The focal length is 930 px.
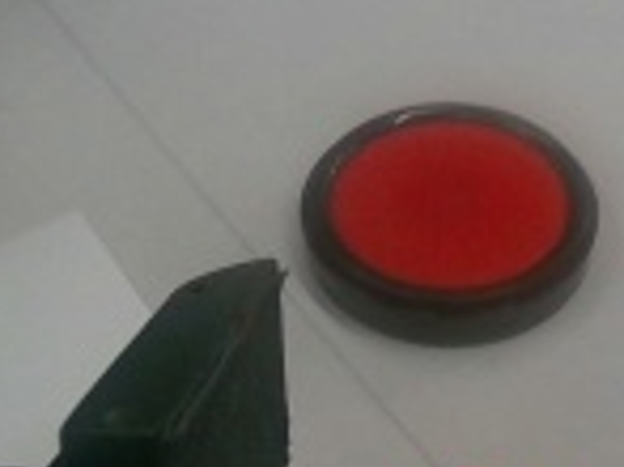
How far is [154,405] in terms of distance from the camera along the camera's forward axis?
0.243 feet

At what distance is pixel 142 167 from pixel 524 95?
10.6cm

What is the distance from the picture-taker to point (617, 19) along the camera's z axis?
280mm

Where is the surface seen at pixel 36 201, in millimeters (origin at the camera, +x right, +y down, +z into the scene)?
(-67, -8, 246)

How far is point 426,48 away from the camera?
0.907ft

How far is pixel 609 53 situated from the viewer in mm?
268

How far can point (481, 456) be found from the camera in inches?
7.18

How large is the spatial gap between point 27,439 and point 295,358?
5.6cm

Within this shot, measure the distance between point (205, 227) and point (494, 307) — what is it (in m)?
0.08

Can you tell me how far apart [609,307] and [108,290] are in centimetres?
11.5

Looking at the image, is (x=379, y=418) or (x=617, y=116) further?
(x=617, y=116)

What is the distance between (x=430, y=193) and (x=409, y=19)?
0.297 ft

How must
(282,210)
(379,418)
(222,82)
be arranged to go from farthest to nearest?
(222,82) > (282,210) > (379,418)

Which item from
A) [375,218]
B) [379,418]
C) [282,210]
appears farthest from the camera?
[282,210]

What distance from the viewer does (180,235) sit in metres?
0.23

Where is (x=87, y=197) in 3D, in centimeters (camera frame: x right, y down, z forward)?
(-5.5, -0.9, 24.5)

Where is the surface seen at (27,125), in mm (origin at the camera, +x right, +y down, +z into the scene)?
(-75, -29, 267)

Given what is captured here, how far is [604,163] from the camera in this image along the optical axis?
9.31 inches

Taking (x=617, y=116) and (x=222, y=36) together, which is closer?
(x=617, y=116)

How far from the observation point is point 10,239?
0.778ft

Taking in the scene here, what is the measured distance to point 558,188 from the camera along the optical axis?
0.21 m

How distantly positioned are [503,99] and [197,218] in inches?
3.59
